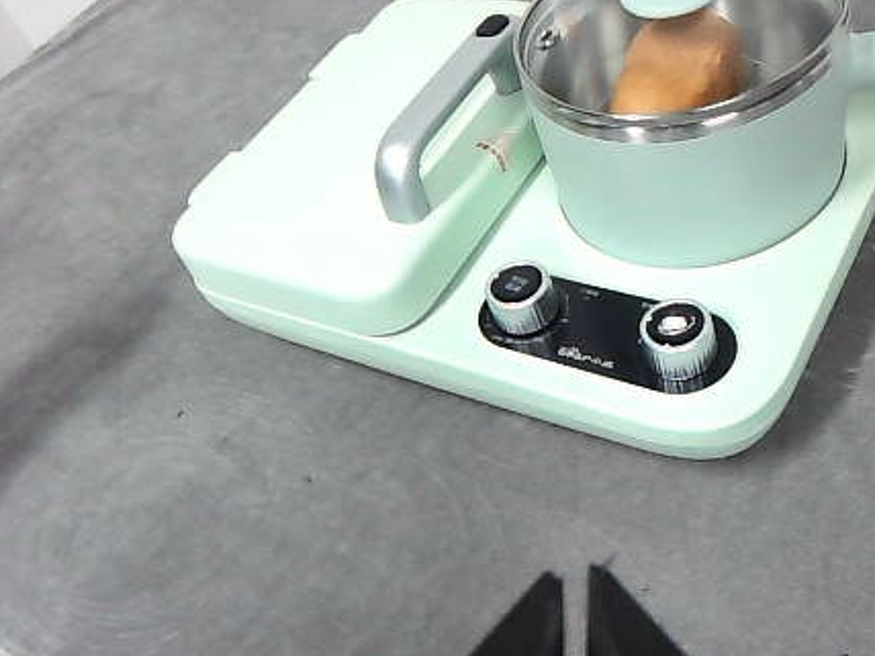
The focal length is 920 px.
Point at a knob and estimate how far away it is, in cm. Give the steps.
Pixel: (679, 338)
Edge pixels: (678, 301), (678, 379)
Apparent size = 379 - 301 = 78 px
True size ≈ 3.6 cm
Depth = focal length × true size / apparent size = 920 × 3.6 / 78 = 42.5 cm
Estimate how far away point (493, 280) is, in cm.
45.3
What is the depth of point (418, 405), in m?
0.515
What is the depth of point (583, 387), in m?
0.427
